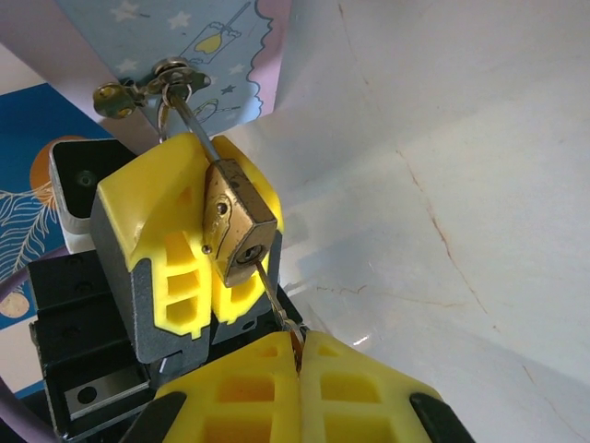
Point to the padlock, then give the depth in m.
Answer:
[236,226], 0.098 m

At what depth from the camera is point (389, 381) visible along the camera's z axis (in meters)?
0.067

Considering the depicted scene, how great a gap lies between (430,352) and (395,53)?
115 millimetres

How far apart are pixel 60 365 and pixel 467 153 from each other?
0.483 ft

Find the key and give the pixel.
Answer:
(270, 292)

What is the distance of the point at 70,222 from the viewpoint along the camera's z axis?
0.166 m

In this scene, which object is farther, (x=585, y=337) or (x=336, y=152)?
(x=336, y=152)

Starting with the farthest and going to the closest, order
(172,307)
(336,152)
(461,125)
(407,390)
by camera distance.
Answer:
(336,152)
(172,307)
(461,125)
(407,390)

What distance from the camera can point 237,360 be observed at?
0.246 feet

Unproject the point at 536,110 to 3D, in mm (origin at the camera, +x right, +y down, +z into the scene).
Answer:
(47, -21, 69)

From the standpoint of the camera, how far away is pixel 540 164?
2.87 inches

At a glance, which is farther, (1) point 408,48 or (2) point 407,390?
(1) point 408,48

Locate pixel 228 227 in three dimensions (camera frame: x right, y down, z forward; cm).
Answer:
(-1.8, 0.2, 10.1)

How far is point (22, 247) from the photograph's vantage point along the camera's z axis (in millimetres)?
709

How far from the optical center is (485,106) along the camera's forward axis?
7.9 cm

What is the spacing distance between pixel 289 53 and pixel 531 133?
0.378ft

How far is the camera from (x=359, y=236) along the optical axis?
169mm

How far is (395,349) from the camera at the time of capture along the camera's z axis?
18.1cm
